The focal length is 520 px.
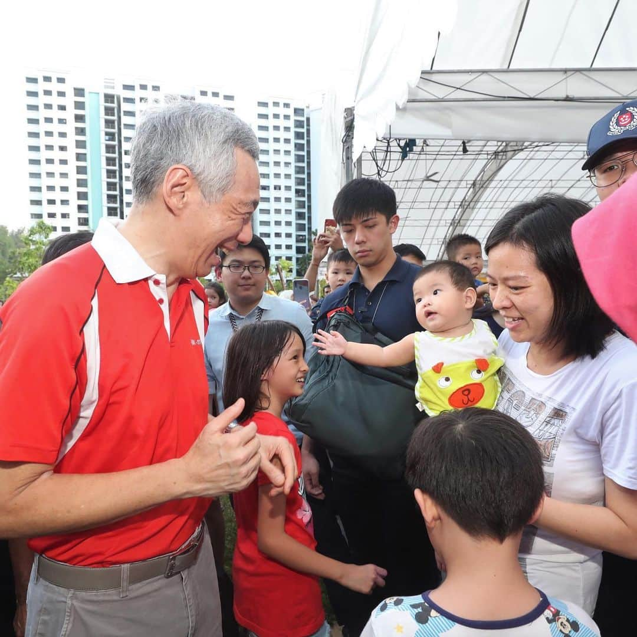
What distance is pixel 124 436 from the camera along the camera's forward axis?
1345 millimetres

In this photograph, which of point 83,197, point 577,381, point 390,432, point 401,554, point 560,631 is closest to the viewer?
point 560,631

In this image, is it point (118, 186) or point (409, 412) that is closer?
point (409, 412)

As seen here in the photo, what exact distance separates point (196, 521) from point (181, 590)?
19 cm

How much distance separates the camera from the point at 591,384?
139 cm

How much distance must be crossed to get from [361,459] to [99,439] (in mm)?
1077

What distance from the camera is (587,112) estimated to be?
6277 millimetres

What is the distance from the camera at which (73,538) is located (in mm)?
1348

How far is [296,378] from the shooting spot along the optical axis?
2.15 meters

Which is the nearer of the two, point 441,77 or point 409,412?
point 409,412

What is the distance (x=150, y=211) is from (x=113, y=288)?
28 centimetres

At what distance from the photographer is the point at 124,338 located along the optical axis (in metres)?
1.33

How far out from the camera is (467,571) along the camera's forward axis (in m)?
1.18

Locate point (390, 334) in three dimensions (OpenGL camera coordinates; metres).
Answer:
(0.36, -0.08, -2.57)

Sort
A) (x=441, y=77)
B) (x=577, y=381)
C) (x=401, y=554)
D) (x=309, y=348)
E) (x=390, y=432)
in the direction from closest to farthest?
(x=577, y=381) → (x=390, y=432) → (x=401, y=554) → (x=309, y=348) → (x=441, y=77)

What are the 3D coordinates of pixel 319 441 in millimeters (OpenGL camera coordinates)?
(6, -511, -2143)

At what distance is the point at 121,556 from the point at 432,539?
0.83 meters

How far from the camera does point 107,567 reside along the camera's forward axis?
1.36m

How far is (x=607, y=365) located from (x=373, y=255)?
153cm

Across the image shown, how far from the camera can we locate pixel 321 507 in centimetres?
311

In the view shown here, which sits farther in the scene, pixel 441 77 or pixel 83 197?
pixel 83 197

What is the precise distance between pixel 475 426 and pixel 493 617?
16.3 inches

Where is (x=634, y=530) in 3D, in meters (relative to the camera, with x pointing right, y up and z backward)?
(0.80, -0.54, -1.31)
